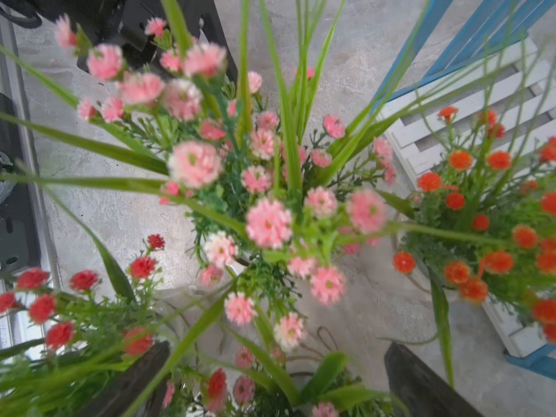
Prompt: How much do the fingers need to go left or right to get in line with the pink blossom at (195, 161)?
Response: 19 mm to the left or so.

